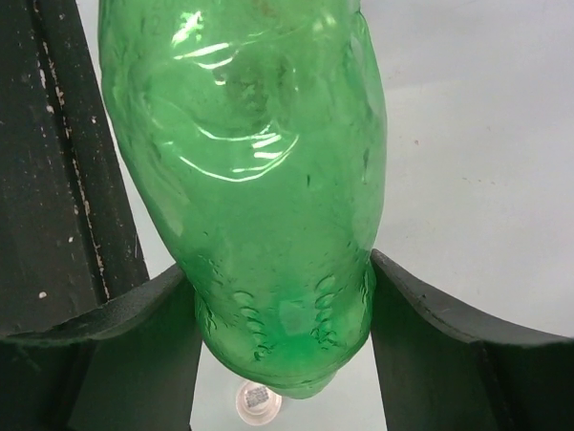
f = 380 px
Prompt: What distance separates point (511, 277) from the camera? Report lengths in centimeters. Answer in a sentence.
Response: In camera coordinates, point (511, 277) has a depth of 32.8 cm.

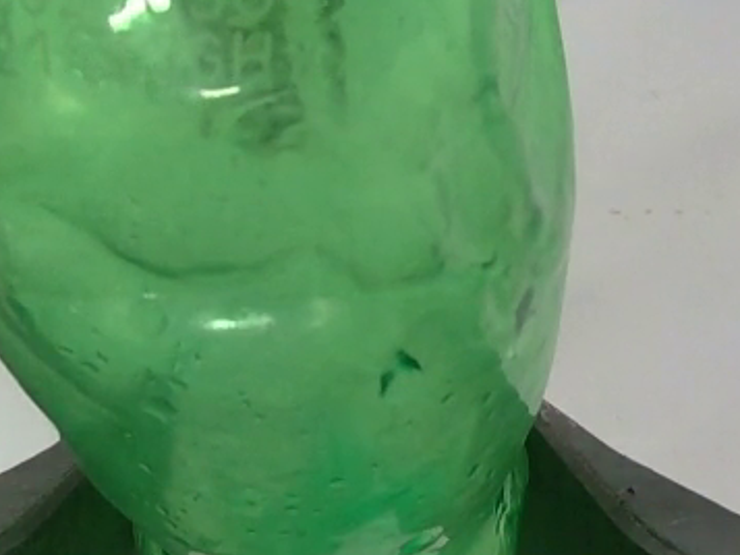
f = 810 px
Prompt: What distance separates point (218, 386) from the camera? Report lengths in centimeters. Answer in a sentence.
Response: In camera coordinates, point (218, 386) has a depth of 6.8 cm.

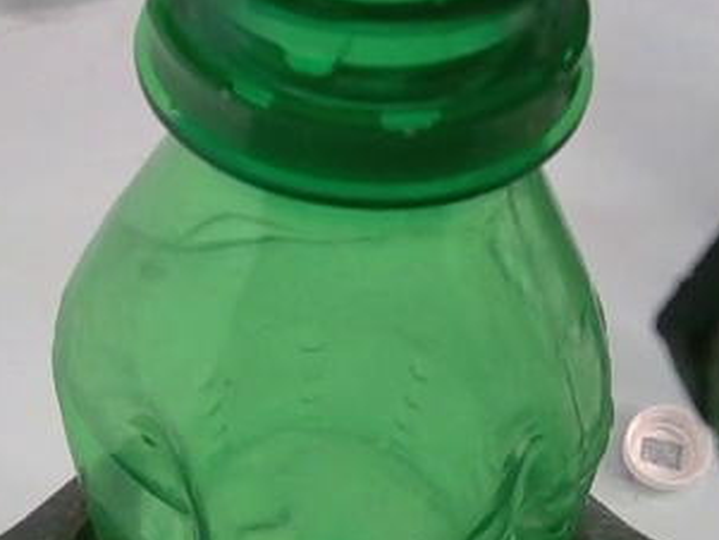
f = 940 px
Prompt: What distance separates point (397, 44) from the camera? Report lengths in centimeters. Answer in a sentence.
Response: In camera coordinates, point (397, 44) has a depth of 6.8 cm.

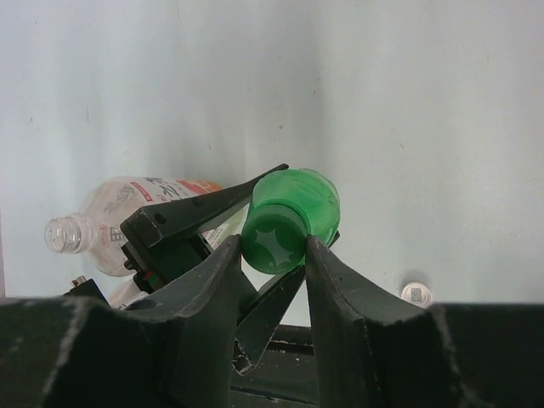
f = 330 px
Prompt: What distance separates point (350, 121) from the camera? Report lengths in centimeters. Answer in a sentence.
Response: In camera coordinates, point (350, 121) has a depth of 38.2 cm.

